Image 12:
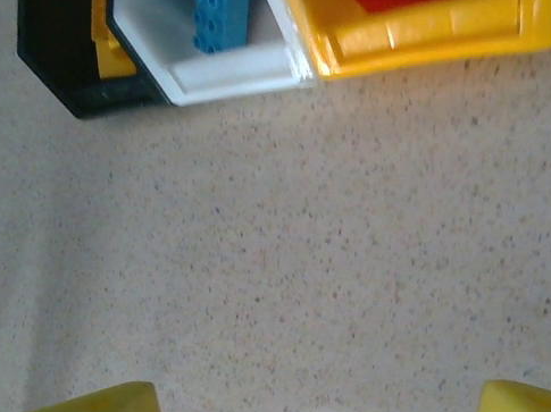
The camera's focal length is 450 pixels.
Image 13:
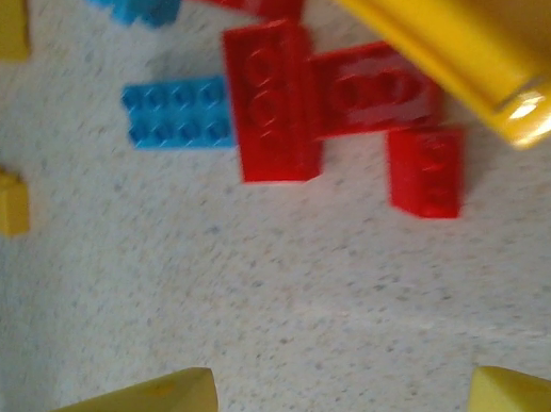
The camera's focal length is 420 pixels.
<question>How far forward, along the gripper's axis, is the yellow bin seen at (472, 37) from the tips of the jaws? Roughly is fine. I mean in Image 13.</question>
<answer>~6 cm</answer>
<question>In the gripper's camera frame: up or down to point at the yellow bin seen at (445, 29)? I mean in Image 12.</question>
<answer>up</answer>
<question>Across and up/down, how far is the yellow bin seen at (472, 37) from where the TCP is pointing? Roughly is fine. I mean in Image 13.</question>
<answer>right by 4 cm, up by 7 cm</answer>
